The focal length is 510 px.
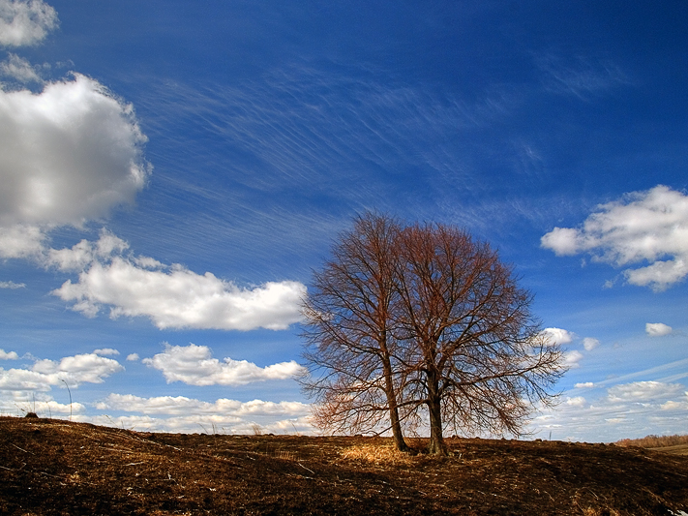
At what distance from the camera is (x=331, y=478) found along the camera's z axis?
36.5 ft

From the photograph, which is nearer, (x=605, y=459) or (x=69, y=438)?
(x=69, y=438)

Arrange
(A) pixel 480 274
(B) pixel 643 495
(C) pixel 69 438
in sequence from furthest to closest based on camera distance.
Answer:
(A) pixel 480 274, (B) pixel 643 495, (C) pixel 69 438

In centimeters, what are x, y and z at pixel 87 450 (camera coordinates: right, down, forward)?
(-497, 375, 957)

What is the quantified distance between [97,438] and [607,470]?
1441cm

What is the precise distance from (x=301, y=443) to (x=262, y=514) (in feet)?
34.4

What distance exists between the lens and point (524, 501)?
11.6 m

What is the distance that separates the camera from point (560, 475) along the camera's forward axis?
14556 millimetres

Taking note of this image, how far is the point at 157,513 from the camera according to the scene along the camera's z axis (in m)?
6.99

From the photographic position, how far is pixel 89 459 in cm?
899

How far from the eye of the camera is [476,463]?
15.1m

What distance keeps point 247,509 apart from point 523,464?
34.0 feet

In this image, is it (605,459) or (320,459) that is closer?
(320,459)

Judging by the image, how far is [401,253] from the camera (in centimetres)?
1772

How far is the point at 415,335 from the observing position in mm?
16037

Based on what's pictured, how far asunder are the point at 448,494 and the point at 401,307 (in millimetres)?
6905

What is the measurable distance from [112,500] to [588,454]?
16.4 metres

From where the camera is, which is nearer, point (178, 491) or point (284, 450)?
point (178, 491)

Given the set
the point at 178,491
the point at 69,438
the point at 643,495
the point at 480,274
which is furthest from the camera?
the point at 480,274

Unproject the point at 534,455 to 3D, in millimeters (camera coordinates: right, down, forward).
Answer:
(6174, 6440, 16773)

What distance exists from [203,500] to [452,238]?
11963 mm

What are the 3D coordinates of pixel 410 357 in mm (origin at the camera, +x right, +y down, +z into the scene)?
(2065, 3129, 15899)

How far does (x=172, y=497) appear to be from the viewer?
776 centimetres
